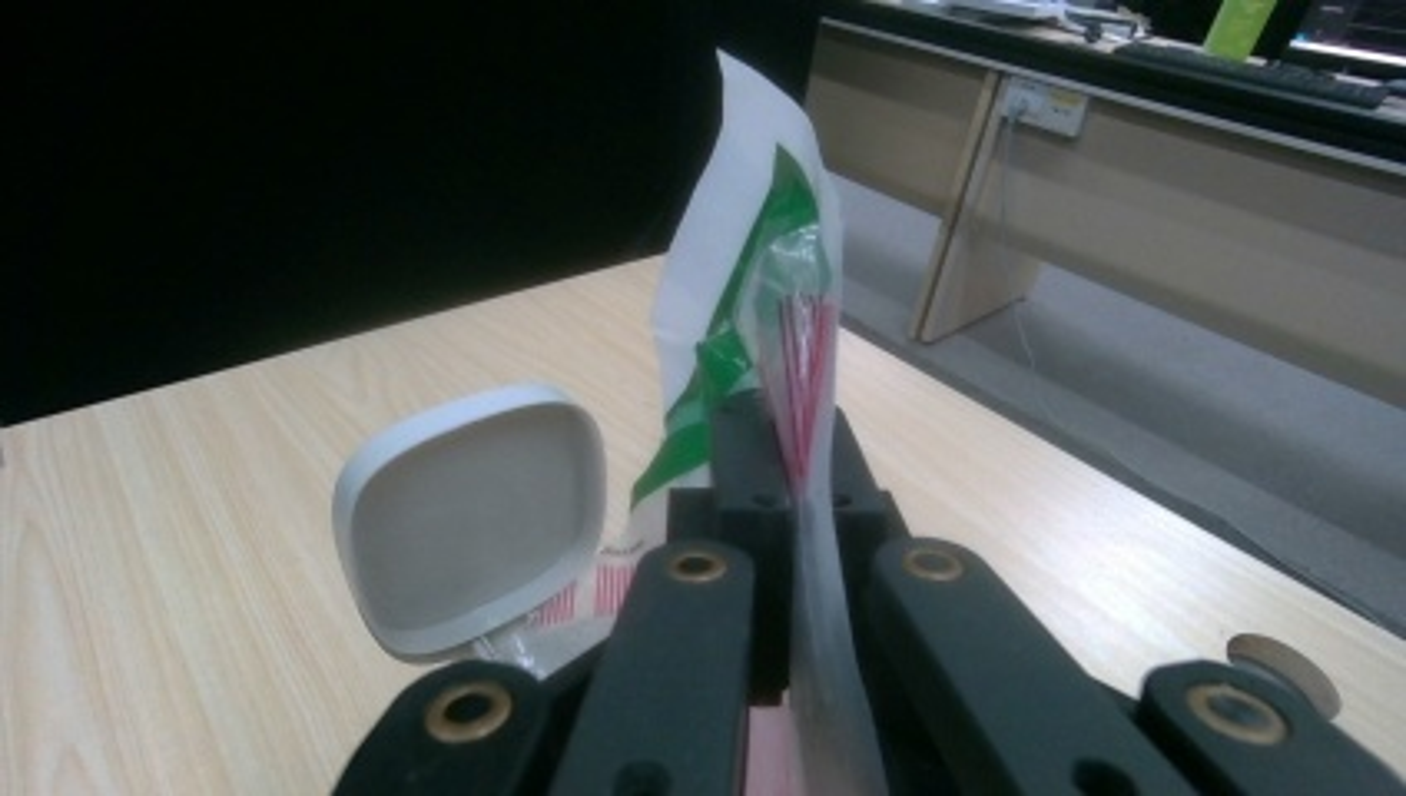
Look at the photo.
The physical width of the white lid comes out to 7.5 cm.
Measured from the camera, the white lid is 19.0 cm away.
